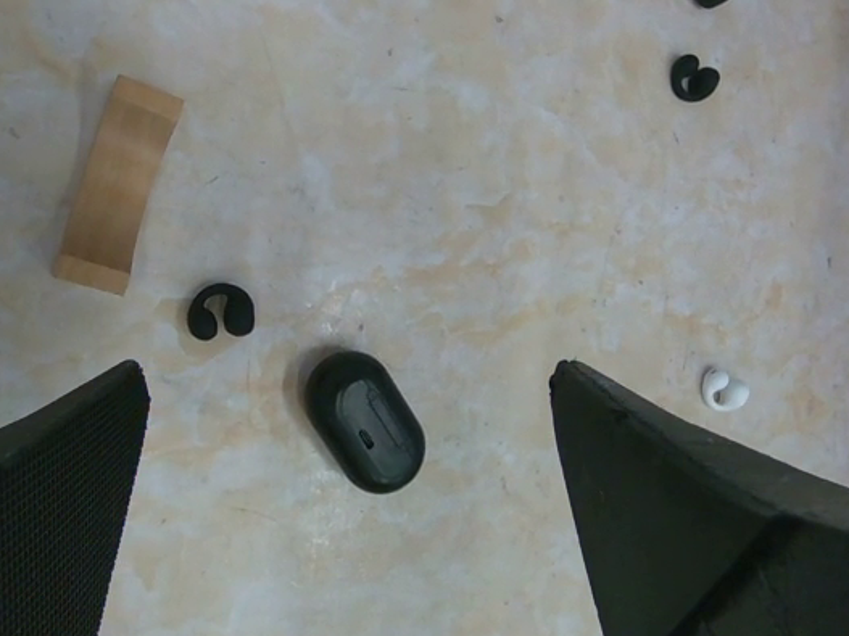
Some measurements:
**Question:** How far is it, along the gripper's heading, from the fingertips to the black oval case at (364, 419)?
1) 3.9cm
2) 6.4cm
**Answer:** 2

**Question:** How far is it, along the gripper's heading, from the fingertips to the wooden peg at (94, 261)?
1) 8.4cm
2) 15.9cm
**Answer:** 1

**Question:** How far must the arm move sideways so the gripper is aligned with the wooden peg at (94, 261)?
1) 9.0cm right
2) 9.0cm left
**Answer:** 2

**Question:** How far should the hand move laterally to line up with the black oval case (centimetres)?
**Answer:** 0.6cm right

